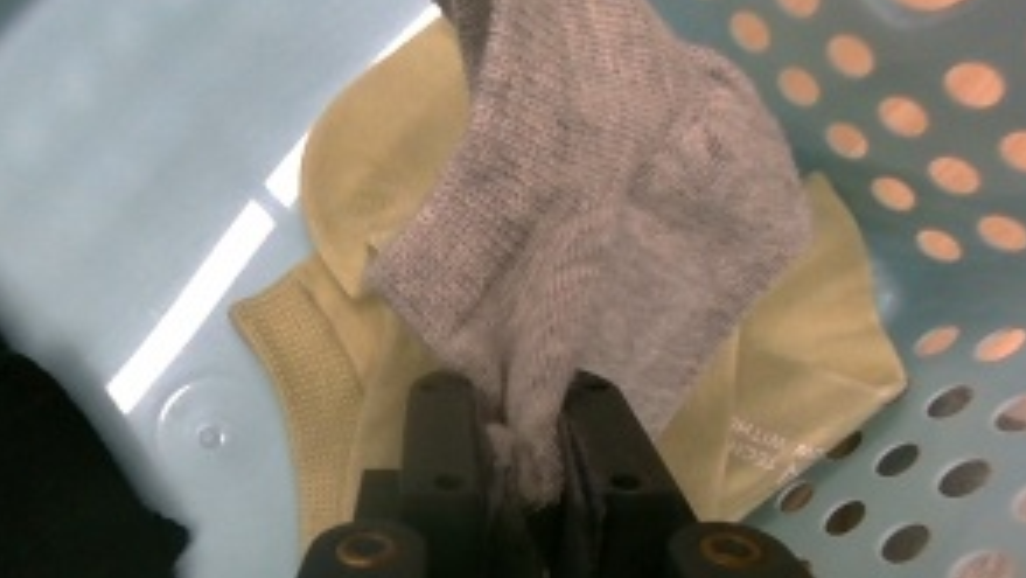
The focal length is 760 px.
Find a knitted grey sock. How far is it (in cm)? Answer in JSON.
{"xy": [604, 187], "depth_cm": 10.1}
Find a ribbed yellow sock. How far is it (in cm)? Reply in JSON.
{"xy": [330, 373], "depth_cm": 16.1}
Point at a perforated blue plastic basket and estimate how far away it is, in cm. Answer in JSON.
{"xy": [971, 397], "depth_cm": 13.9}
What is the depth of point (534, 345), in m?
0.102
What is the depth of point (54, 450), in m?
0.149
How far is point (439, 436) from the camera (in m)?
0.090
